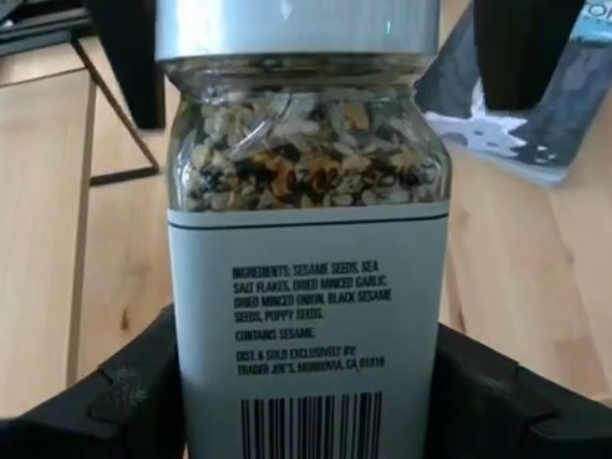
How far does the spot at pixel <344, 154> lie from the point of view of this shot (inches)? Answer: 2.7 inches.
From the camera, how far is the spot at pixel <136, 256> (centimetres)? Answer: 44.3 centimetres.
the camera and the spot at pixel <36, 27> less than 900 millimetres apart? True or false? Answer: True.
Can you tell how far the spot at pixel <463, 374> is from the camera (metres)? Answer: 0.074 metres.
